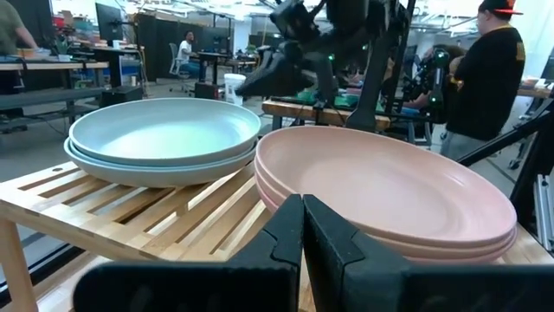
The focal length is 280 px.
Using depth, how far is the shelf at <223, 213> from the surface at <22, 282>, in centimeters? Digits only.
21.7
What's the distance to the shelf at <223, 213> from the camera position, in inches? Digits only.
9.2
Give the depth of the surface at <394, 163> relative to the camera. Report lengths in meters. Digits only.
0.293
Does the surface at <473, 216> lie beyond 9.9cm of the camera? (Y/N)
Y.
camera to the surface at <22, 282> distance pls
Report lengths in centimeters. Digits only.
26.8
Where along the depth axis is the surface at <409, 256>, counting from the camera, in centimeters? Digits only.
14.8
